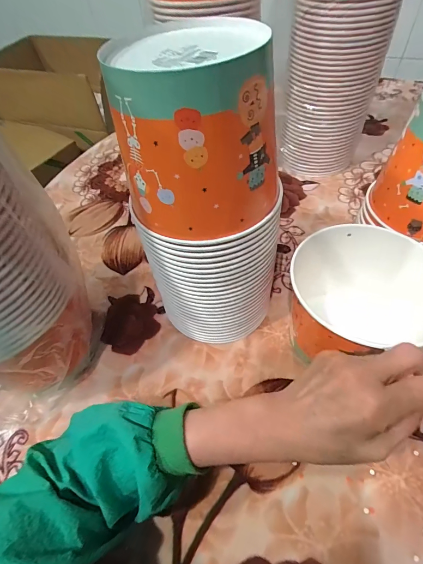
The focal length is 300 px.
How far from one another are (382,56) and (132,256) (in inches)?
21.03

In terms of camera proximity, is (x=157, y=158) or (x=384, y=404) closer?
(x=384, y=404)

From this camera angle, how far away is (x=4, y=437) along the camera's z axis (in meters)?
0.36

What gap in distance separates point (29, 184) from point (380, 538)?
0.48 metres

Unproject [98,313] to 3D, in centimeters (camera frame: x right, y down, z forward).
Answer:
(-16.6, 4.6, 44.9)

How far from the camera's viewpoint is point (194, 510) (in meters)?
0.32

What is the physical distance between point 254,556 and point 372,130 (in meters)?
0.85

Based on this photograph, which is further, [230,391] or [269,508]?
[230,391]

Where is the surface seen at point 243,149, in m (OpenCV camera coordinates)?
(0.025, -0.101, 0.233)

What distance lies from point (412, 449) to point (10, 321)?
1.436 feet

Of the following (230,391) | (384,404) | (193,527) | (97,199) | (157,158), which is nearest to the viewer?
(384,404)

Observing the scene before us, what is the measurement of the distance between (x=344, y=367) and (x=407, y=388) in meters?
0.04

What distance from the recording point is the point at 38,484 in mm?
255

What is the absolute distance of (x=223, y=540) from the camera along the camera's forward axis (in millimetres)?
301

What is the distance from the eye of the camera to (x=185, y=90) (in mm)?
206

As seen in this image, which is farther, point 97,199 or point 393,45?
point 393,45

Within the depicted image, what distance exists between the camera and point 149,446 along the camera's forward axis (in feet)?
0.86

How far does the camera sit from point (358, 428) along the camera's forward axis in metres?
0.21

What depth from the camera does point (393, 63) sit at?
1050 mm

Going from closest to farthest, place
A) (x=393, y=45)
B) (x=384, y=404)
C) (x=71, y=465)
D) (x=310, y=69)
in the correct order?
(x=384, y=404) → (x=71, y=465) → (x=310, y=69) → (x=393, y=45)

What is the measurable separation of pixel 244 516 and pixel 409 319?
11.17 inches

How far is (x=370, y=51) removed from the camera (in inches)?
18.93

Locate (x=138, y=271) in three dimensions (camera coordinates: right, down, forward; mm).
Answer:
(-128, -19, 531)
